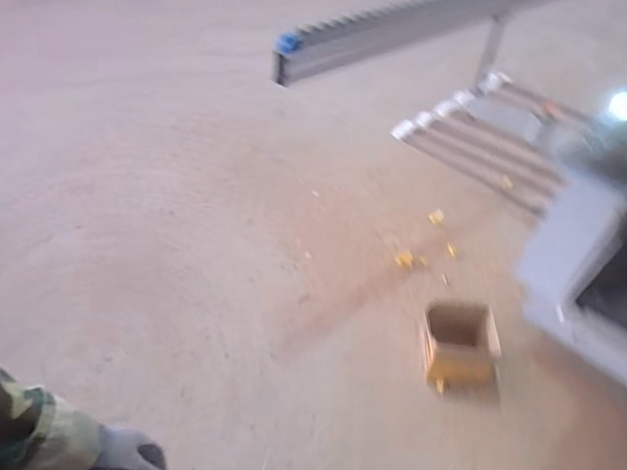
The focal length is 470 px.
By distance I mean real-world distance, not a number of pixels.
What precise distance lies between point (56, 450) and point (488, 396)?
127.3cm

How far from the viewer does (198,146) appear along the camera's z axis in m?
2.533

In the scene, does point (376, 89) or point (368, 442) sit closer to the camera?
point (368, 442)

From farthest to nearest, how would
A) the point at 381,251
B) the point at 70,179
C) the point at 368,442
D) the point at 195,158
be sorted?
the point at 195,158 → the point at 70,179 → the point at 381,251 → the point at 368,442

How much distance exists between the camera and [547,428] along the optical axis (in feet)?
4.386

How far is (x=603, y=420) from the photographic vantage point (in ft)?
4.261

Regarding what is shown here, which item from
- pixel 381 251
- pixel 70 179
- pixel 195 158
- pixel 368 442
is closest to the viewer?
pixel 368 442

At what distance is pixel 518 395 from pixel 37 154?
92.37 inches

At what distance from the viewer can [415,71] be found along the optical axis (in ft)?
7.830

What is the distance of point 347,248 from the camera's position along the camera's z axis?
75.20 inches

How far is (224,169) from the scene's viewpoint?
2388mm

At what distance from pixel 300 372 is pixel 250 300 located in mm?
345

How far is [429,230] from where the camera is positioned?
198.7 cm

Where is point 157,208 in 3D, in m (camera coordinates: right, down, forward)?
(-0.687, -0.117, 2.065)

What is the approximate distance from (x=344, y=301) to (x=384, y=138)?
1193mm

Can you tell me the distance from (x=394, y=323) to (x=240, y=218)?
2.786ft

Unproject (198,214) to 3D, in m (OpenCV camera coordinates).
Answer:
(-0.512, -0.091, 2.092)

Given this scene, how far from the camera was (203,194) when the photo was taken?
2254mm

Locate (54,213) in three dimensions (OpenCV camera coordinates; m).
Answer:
(-1.109, -0.090, 1.994)

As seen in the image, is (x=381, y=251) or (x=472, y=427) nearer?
(x=472, y=427)

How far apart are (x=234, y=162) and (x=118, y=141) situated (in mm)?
718

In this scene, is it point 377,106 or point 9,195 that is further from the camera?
point 377,106

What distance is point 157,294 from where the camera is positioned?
173.9 centimetres
